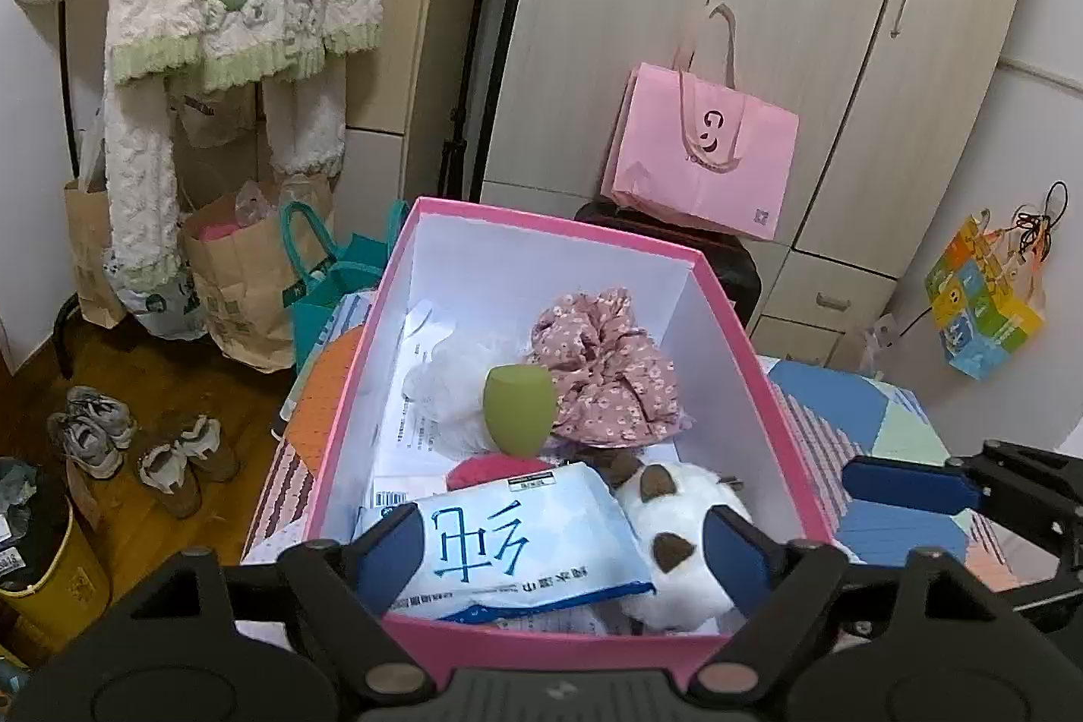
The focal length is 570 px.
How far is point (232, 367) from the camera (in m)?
1.191
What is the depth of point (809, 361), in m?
1.376
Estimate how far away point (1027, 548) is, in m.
0.824
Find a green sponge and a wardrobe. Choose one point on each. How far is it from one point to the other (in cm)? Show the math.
Green sponge: at (519, 395), depth ≈ 30.0 cm
Wardrobe: at (869, 21), depth ≈ 81.2 cm
Difference in the image plane ≈ 95.0 cm
Depth difference = 81.2 - 30.0 = 51.2 cm
Distance = √(difference in the image plane² + depth difference²) = √(95.0² + 51.2²) = 107.9 cm
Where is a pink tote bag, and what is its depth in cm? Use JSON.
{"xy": [701, 155], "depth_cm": 90.7}
